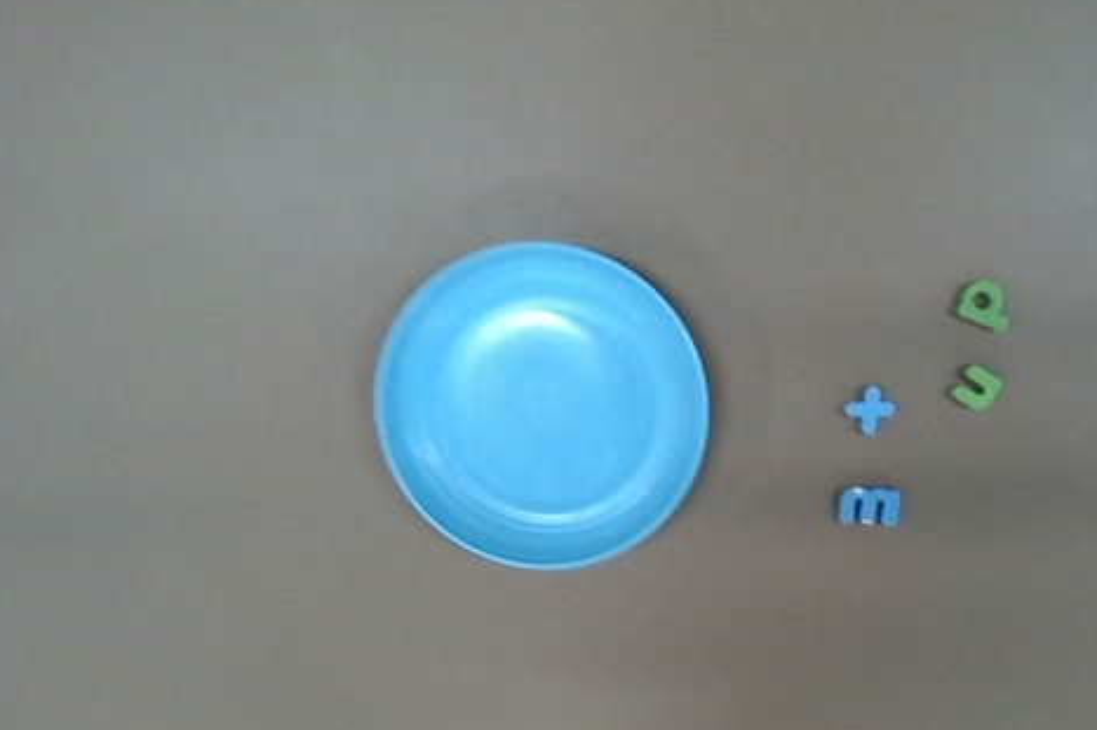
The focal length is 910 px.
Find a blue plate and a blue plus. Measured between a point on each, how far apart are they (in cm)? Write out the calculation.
Blue plate: at (539, 386), depth ~ 56.2 cm
Blue plus: at (872, 409), depth ~ 56.2 cm
Difference across the image ~ 20.6 cm
Depth difference = 56.2 - 56.2 = 0.0 cm
Straight-line distance = sqrt(difference across the image**2 + depth difference**2) = sqrt(20.6**2 + 0.0**2) = 20.6 cm
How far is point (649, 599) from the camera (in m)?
0.600
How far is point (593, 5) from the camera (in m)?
0.514
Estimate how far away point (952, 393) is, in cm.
56.3
